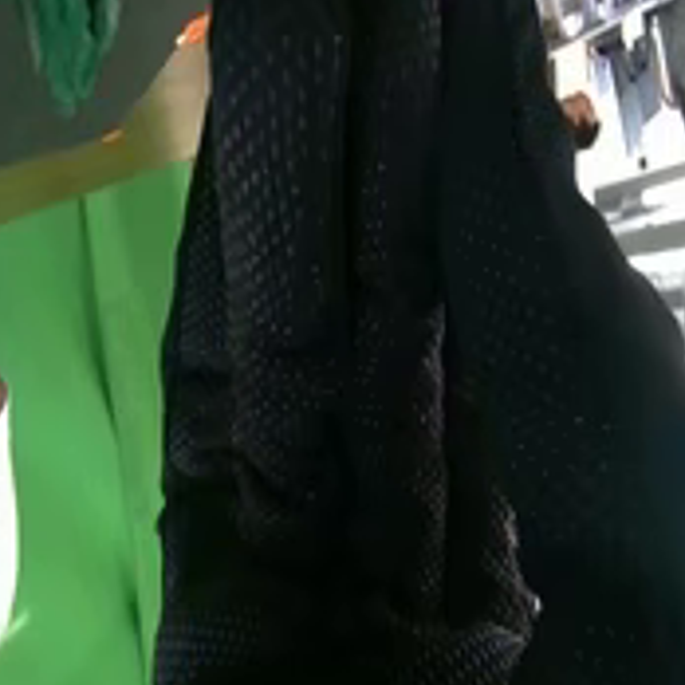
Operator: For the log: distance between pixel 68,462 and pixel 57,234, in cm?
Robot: Approx. 33.0 cm
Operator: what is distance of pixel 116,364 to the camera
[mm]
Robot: Approx. 1178 mm
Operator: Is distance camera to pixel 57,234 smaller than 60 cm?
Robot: Nope
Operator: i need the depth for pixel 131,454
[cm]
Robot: Approx. 120.0 cm
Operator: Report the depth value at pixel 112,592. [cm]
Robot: Approx. 120.5 cm
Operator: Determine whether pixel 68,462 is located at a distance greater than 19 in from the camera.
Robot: Yep
